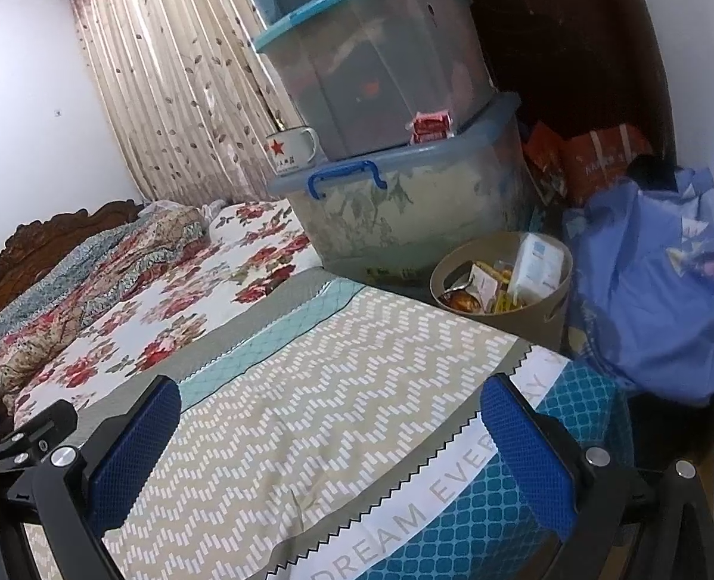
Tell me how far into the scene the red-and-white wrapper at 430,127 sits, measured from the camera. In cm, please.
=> About 52.7 cm.
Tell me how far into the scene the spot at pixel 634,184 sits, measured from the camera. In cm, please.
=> About 68.4 cm.
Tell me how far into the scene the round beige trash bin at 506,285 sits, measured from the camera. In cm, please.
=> About 47.4 cm.
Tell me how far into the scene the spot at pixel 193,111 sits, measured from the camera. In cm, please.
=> About 157.7 cm.
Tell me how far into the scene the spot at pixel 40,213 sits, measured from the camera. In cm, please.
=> About 170.0 cm.
